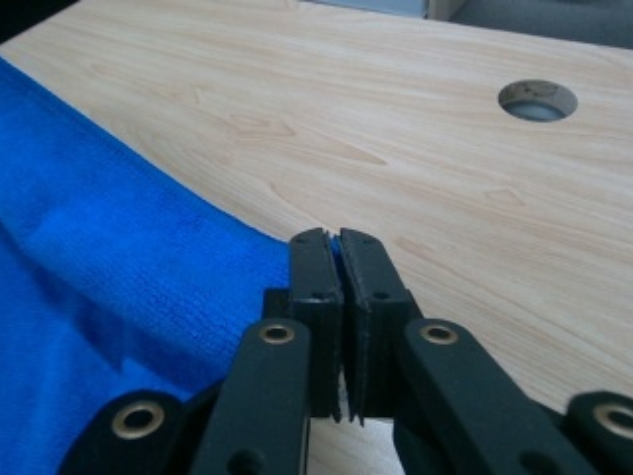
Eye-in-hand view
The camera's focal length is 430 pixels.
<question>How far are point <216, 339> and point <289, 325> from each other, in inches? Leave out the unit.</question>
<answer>2.7</answer>
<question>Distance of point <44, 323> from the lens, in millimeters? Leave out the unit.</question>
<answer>215</answer>
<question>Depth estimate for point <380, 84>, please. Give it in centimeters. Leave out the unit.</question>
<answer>33.7</answer>
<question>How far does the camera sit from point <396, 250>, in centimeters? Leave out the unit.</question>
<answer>23.7</answer>
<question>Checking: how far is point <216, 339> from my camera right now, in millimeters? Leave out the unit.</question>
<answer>132</answer>
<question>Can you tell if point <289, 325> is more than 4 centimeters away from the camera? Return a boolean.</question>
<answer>True</answer>
